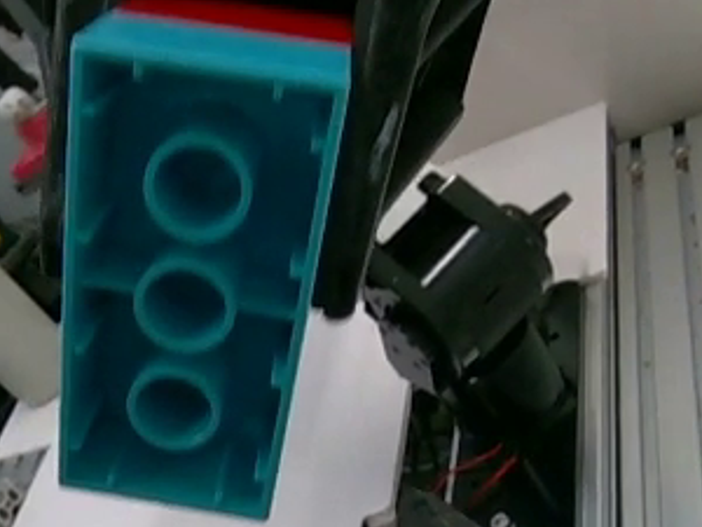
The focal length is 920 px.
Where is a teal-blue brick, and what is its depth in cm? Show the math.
Position in the image: (202, 146)
Edge pixels: (67, 246), (312, 283)
Size in the image = sqrt((312 - 67)^2 + (283 - 246)^2) = 248 px
True size ≈ 3.1 cm
Depth = focal length * true size / size in the image = 920 * 3.1 / 248 = 11.5 cm
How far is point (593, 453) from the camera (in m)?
0.478
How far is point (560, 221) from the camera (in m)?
0.624
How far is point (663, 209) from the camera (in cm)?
59.6
